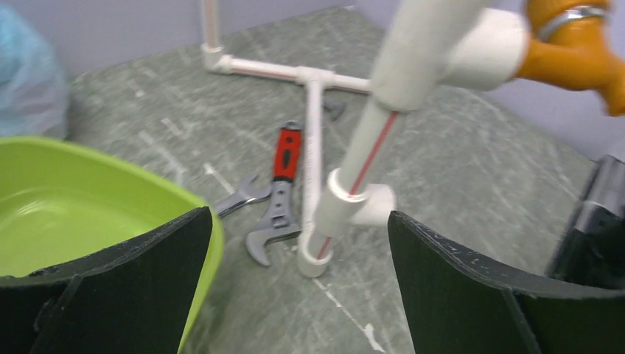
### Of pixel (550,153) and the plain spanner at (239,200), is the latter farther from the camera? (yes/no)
No

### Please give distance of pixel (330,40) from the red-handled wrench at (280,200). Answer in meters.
Looks like 0.47 meters.

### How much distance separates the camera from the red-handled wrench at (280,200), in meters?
The depth is 0.42 meters.

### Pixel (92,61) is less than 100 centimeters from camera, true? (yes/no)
Yes

